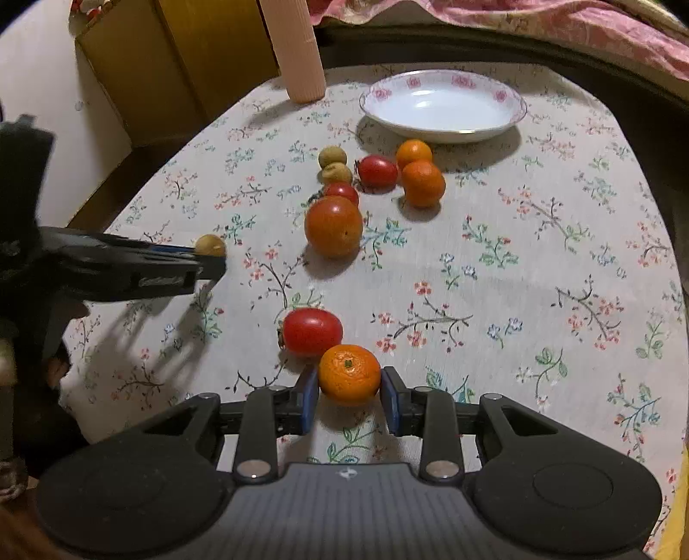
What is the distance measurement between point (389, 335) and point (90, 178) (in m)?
1.130

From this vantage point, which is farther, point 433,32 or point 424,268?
point 433,32

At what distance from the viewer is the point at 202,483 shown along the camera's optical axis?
0.157ft

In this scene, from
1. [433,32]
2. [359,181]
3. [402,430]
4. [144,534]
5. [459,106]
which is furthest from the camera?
[433,32]

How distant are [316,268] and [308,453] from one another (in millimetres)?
126

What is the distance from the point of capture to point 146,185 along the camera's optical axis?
13.64 inches

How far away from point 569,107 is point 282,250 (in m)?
0.410

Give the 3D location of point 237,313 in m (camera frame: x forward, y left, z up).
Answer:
(0.217, 0.078, -0.011)

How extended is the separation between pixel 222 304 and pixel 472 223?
0.194m

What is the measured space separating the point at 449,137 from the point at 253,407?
261mm

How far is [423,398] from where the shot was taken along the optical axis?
9.9 cm

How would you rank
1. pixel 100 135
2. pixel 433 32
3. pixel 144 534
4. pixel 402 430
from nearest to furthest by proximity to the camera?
pixel 144 534
pixel 402 430
pixel 433 32
pixel 100 135

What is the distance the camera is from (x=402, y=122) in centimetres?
30.6

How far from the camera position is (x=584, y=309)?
0.166 meters

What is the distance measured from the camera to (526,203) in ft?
0.728

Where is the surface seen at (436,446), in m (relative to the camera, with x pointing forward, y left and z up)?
(0.066, -0.020, -0.034)

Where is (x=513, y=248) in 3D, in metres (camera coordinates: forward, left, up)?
(0.202, -0.116, 0.035)

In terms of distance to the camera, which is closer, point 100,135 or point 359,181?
point 359,181

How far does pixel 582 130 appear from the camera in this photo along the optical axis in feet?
0.861

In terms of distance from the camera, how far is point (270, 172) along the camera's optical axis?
0.999ft

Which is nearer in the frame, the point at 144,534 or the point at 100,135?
the point at 144,534

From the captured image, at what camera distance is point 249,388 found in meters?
0.187

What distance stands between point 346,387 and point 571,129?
0.376 m
